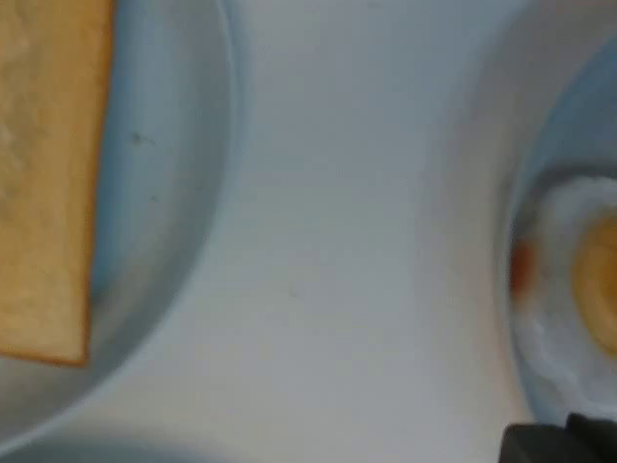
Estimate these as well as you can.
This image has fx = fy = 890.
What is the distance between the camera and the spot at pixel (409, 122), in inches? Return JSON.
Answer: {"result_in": 10.6}
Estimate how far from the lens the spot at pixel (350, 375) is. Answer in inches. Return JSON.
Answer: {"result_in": 10.0}
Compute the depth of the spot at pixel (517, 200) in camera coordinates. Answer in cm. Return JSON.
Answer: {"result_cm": 26.2}
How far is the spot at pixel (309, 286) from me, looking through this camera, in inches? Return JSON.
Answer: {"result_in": 10.0}
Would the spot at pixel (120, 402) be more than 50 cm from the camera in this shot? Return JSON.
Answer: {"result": false}
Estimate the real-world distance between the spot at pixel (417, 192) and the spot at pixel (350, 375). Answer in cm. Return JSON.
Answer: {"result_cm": 5.8}
